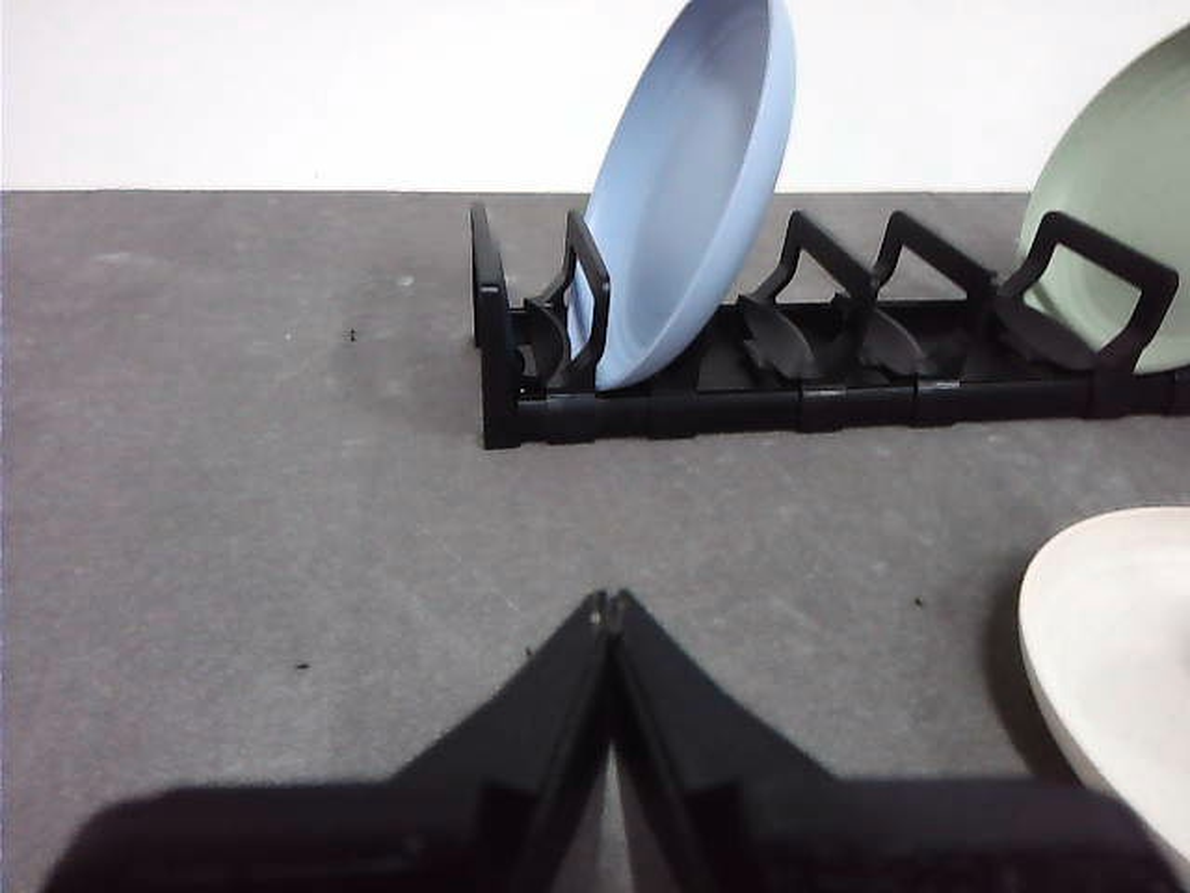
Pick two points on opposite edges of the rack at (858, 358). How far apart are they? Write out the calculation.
Physical size: about 10.3 cm
Edges: (825, 231), (835, 428)
Apparent size = sqrt((835 - 825)^2 + (428 - 231)^2) = 197 px
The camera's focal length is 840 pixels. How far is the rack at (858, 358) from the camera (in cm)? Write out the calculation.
Depth = focal length * physical size / apparent size = 840 * 10.3 / 197 = 43.9 cm
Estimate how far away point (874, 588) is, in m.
0.320
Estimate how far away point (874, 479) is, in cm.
38.2
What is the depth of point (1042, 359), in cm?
46.5
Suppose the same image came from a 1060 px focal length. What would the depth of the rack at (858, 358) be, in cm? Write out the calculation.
Depth = focal length * physical size / apparent size = 1060 * 10.3 / 197 = 55.4 cm
